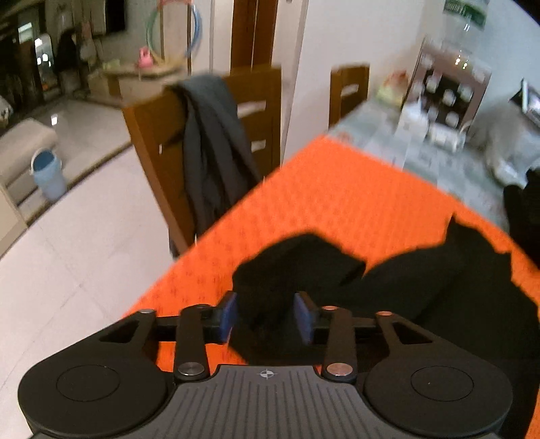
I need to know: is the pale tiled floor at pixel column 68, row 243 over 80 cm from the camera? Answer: Yes.
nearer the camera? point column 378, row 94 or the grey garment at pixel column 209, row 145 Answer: The grey garment at pixel column 209, row 145.
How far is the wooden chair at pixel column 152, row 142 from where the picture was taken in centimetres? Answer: Roughly 39.6 cm.
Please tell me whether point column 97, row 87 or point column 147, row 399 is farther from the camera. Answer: Point column 97, row 87.
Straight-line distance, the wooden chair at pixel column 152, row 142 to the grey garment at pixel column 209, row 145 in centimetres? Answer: Roughly 12.9 cm.
